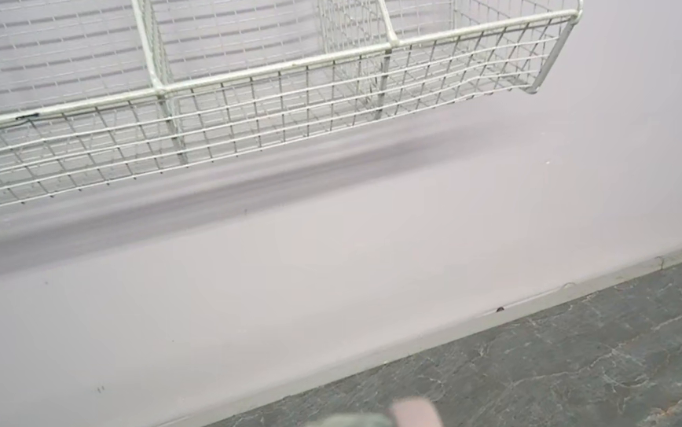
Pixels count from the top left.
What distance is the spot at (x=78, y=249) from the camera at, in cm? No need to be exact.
44 cm
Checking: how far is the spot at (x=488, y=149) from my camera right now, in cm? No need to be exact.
50 cm
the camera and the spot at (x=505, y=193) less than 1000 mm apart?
yes
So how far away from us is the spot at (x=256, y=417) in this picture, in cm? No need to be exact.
48 cm
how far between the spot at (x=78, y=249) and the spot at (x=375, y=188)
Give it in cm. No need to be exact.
25 cm
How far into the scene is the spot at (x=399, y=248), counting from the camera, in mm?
513 mm
